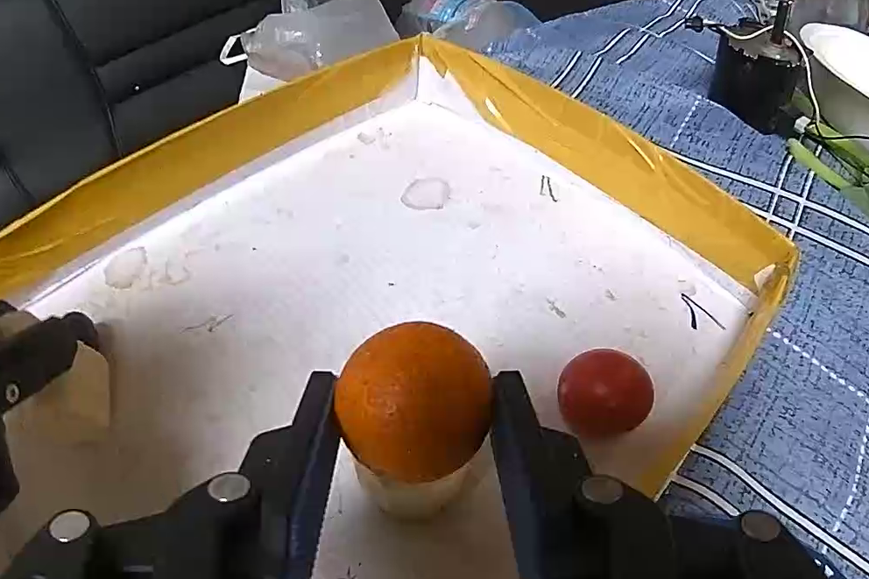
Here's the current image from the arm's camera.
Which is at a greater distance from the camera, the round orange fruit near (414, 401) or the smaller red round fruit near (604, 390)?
The smaller red round fruit
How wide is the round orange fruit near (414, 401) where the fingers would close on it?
About 3.1 cm
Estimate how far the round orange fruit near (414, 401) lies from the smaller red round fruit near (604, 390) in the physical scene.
About 8.3 cm
